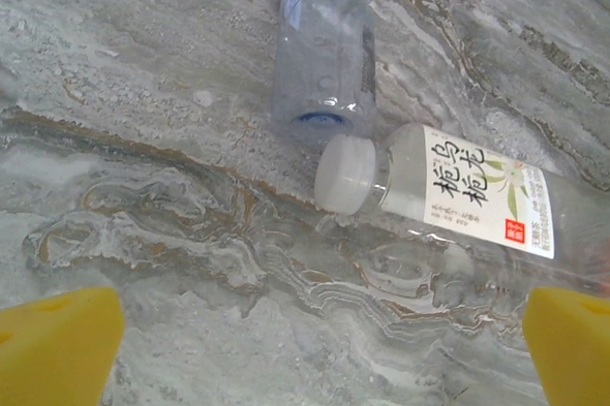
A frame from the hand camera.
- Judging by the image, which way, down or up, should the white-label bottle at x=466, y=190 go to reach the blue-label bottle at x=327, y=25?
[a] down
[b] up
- b
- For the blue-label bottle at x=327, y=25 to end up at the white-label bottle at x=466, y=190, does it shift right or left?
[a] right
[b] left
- a
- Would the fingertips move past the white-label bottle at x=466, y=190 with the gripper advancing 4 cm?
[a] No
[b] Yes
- a
